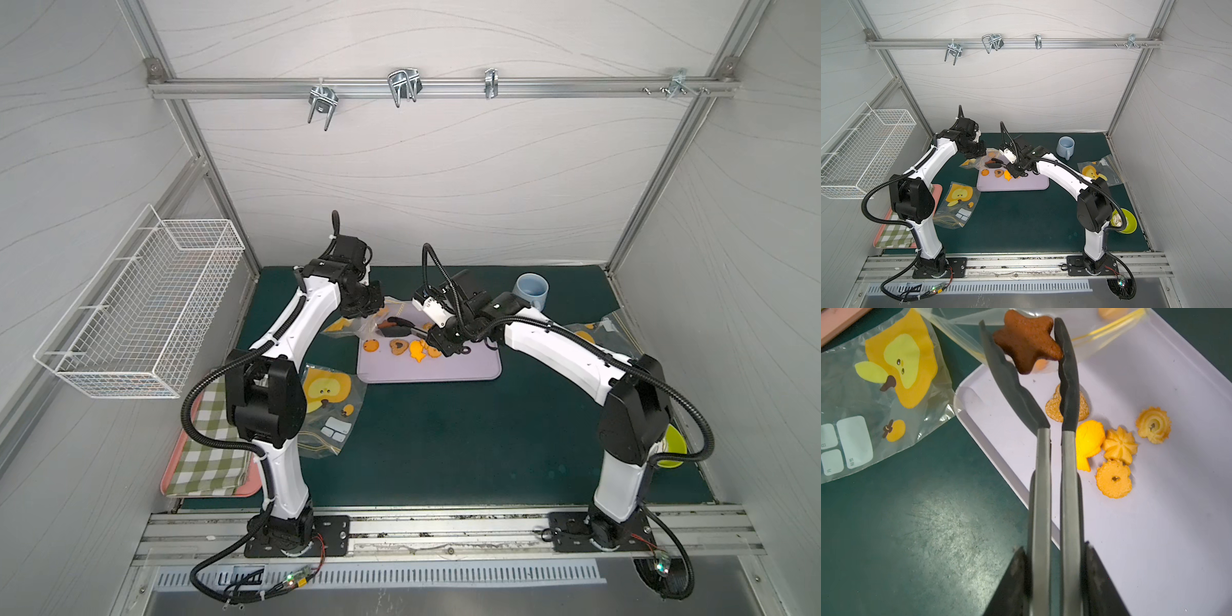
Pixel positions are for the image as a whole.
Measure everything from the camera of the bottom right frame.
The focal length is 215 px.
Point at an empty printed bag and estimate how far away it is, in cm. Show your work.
Location: (847, 402)
Opposite edges: (824, 351), (881, 460)
Size in the image = √((881 - 824)² + (460 - 351)²) = 123 px
Actual size ≈ 17.3 cm
Depth = focal length · actual size / size in the image = 215 · 17.3 / 123 = 30.2 cm
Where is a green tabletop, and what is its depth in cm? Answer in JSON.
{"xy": [937, 518], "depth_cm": 26.1}
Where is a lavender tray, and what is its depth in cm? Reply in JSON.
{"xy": [1203, 534], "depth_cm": 24.2}
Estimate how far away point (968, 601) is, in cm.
24.3
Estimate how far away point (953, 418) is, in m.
0.281
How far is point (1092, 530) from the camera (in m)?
0.248
